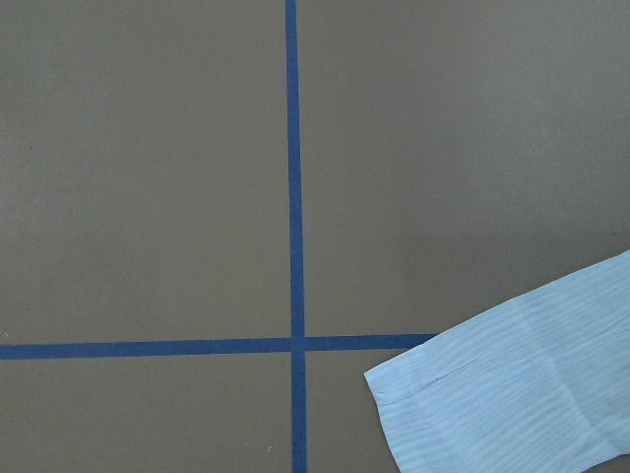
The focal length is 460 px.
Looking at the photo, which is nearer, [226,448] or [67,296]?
[226,448]

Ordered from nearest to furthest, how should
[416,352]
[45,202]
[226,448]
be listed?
[226,448] → [416,352] → [45,202]

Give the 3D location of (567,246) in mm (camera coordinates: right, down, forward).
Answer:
(198, 6, 359)

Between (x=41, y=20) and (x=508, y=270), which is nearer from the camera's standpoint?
(x=508, y=270)

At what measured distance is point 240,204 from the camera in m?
0.35

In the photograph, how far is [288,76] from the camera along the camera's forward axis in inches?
15.46

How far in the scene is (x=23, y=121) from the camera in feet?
1.20

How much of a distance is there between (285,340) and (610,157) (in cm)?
31.2

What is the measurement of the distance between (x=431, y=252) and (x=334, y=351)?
4.17 inches

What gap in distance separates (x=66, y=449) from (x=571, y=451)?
1.099 feet

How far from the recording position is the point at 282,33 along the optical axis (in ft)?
1.33

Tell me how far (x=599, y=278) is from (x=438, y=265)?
4.97 inches

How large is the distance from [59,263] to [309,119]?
220 millimetres

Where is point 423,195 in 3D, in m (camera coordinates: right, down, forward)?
(0.086, -0.035, 0.365)

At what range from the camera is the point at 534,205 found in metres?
0.37

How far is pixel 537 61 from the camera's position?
414mm

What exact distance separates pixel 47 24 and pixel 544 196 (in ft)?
1.46

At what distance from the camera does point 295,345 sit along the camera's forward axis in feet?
1.06

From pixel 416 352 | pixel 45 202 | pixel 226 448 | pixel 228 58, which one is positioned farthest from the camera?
pixel 228 58

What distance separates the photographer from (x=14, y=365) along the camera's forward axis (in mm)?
308

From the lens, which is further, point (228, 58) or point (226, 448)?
point (228, 58)

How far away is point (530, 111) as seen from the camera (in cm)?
39.6

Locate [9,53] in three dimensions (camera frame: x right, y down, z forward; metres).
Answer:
(-0.258, -0.156, 0.383)
